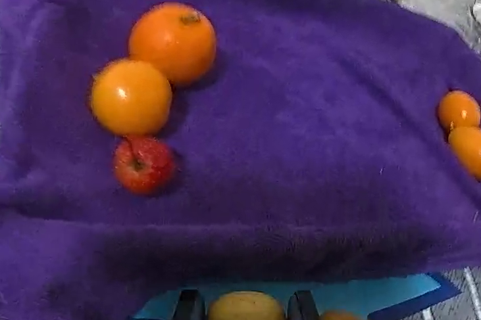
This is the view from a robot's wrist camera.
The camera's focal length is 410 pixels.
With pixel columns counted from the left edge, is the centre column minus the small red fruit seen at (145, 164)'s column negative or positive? positive
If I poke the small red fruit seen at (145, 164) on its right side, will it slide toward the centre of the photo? no
